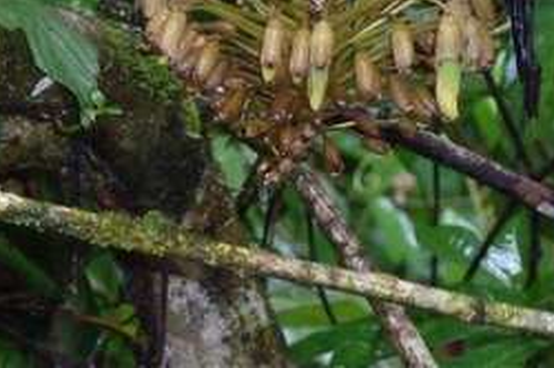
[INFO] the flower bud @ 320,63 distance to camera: 136 centimetres
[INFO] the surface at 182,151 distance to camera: 154 centimetres
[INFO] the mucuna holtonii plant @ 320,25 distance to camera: 137 centimetres
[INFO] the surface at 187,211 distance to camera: 156 centimetres
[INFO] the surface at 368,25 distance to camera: 142 centimetres
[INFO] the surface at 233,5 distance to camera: 143 centimetres
